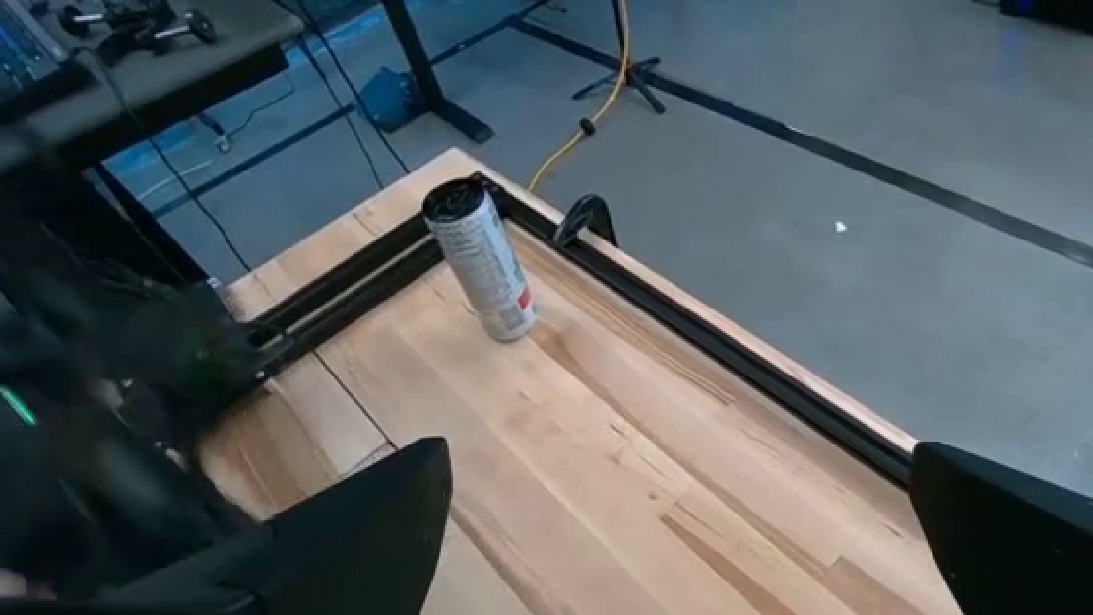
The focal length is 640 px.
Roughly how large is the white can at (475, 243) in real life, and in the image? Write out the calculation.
Actual span ≈ 15.9 cm
Endpoints: (445, 183), (521, 335)
Span in the image = √((521 − 445)² + (335 − 183)²) = 170 px
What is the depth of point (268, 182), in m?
2.572
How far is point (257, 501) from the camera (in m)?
0.563
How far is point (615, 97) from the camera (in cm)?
255.5
